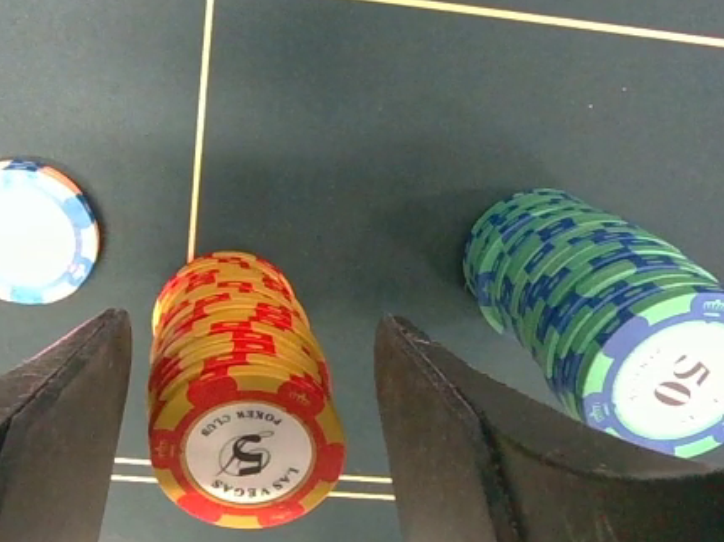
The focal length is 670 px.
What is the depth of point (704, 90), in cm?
17.5
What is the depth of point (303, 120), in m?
0.176
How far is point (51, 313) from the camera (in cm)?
19.6
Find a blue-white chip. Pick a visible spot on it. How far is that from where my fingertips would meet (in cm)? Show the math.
Where the fingertips would meet: at (252, 327), depth ≈ 14.9 cm
Blue-white chip: at (24, 236), depth ≈ 17.9 cm
Forward = object depth - fingertip depth = 17.9 - 14.9 = 3.0 cm
Right of the fingertips ≈ -6.2 cm
Down from the fingertips ≈ -2.1 cm
Total distance = √(forward² + right² + down²) = √(3.0² + (-6.2)² + (-2.1)²) = 7.2 cm
